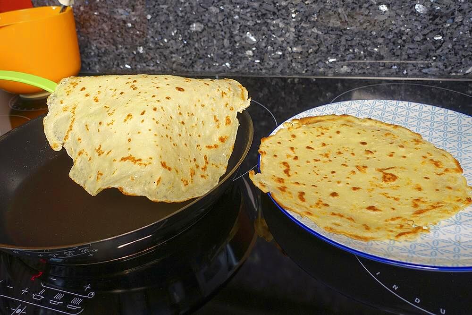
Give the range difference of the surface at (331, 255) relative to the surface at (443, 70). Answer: Roughly -0.295 m.
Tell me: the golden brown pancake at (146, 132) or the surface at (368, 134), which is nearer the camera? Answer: The golden brown pancake at (146, 132).
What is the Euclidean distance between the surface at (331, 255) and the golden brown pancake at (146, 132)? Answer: Roughly 0.247 m.
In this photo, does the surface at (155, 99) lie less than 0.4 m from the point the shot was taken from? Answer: No.
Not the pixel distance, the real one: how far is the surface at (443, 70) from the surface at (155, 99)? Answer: Roughly 0.481 m.
